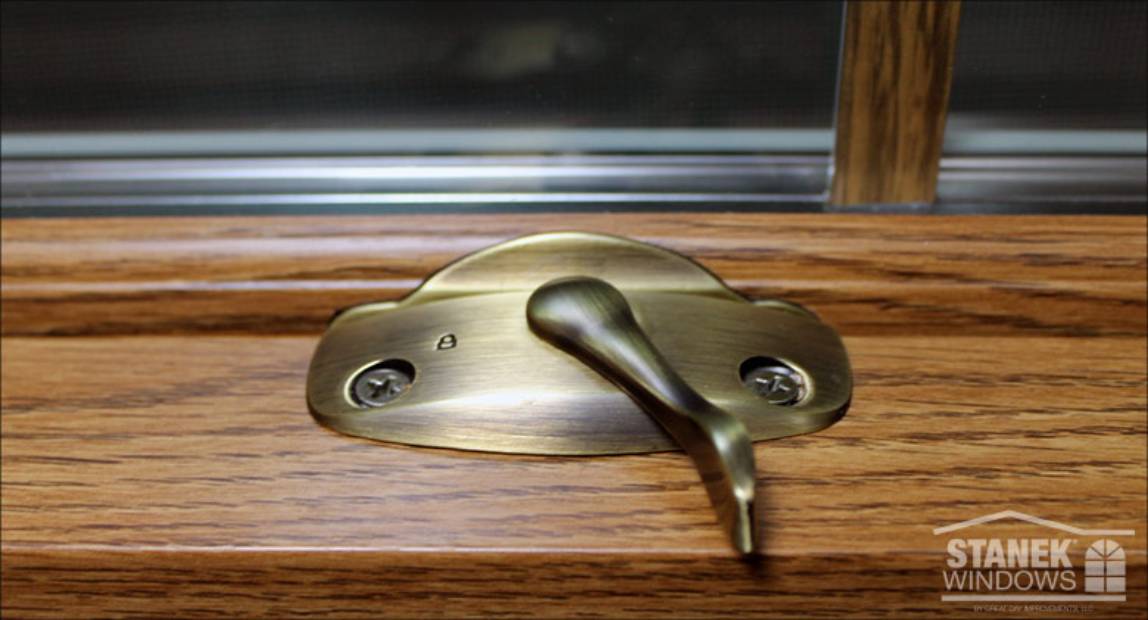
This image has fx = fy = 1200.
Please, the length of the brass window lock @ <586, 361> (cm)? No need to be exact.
7 cm

